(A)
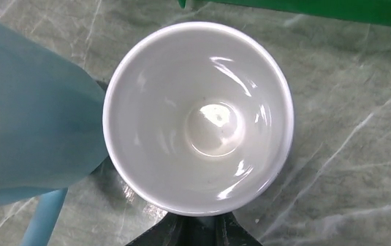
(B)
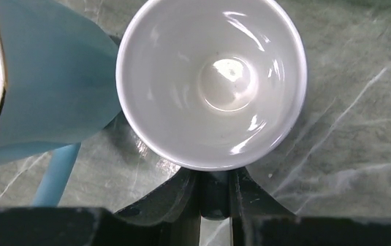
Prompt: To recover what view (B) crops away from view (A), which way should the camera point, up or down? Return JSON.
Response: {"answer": "up"}

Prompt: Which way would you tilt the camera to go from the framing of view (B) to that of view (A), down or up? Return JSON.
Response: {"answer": "up"}

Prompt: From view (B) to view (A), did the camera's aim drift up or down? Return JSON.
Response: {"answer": "up"}

